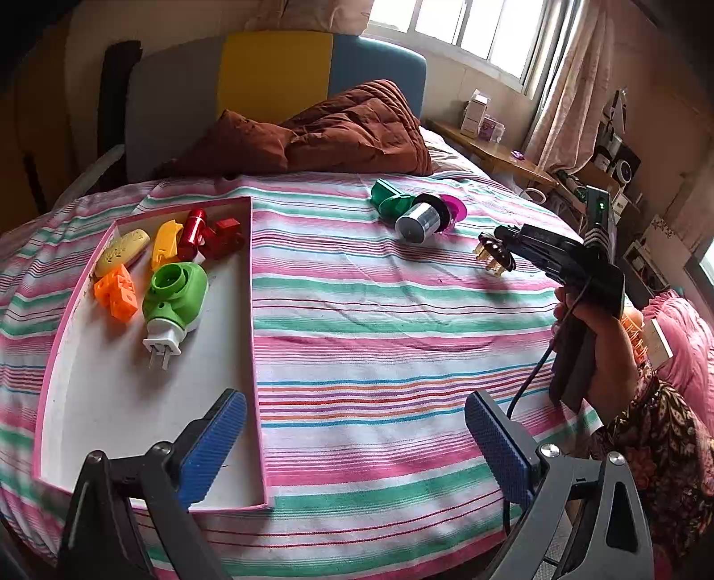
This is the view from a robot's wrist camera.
At what distance from the camera does the pink-rimmed white tray @ x=223, y=327 appear? A rough figure will do.
Answer: 20 centimetres
If I'm looking through this camera, how far away is point x=286, y=465? A rough figure will do.
Answer: 15 centimetres
What is the distance between the camera and point x=296, y=252? A rough figure will do.
Answer: 28 centimetres
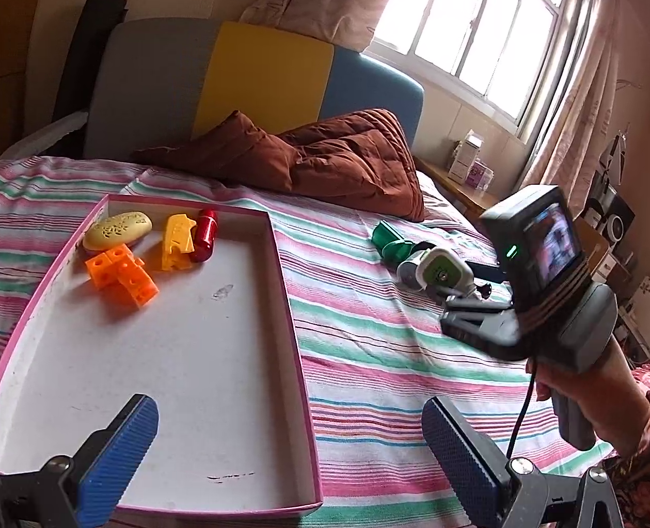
At what distance from the camera does the grey-yellow-blue headboard @ x=261, y=77 appear? A rough figure will do.
Answer: 86 centimetres
If I'm looking through this camera, how far away is the brown quilt @ x=338, y=160? A rough figure will do.
Answer: 53 centimetres
What is the distance between the camera and the pink-rimmed tray @ x=223, y=355? A rough figure will do.
Answer: 21 centimetres
